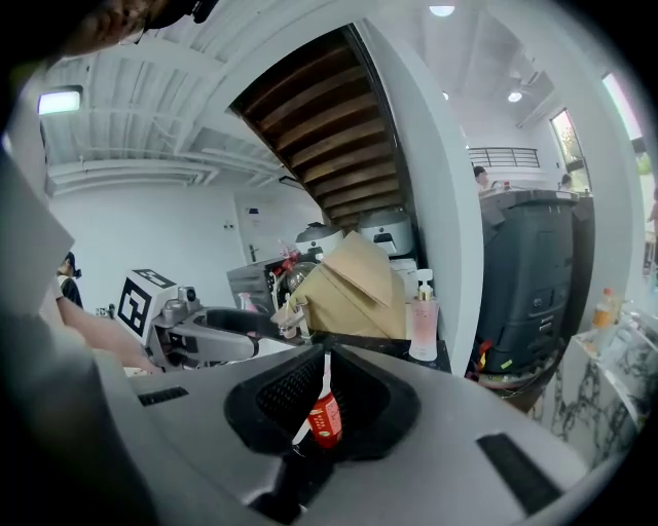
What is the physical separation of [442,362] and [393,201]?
222.7 centimetres

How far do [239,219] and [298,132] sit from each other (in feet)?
5.761

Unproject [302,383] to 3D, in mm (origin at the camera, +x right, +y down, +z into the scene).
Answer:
(-16, 69, 77)

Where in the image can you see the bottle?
(325, 417)

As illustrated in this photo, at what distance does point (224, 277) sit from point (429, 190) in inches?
107.38

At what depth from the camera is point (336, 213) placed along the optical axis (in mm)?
2517

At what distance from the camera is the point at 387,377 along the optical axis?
0.198 ft

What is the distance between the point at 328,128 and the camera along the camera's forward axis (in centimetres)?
128.8

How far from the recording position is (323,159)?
167.0cm

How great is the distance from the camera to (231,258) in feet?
7.450

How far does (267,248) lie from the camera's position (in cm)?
296.8

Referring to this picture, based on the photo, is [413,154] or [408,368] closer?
[408,368]

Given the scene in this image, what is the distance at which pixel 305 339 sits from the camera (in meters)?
0.589

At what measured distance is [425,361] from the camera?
35.4 cm

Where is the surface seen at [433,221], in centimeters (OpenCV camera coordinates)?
(74.9, -32.0, 97.4)

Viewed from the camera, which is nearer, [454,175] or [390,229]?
[454,175]

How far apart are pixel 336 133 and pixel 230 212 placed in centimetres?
201.9

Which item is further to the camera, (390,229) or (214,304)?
(214,304)
